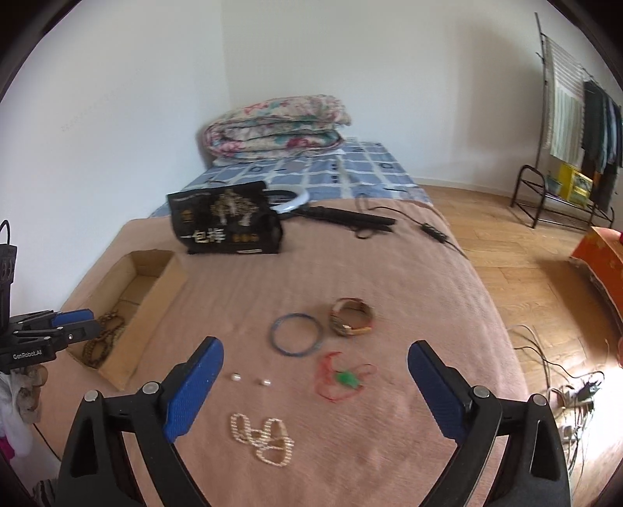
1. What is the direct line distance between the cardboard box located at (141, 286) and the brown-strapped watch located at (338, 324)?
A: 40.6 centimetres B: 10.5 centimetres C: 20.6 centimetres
A
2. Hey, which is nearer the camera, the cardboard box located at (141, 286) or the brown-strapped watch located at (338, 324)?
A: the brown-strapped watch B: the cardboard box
A
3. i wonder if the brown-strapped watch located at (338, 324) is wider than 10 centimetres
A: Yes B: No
B
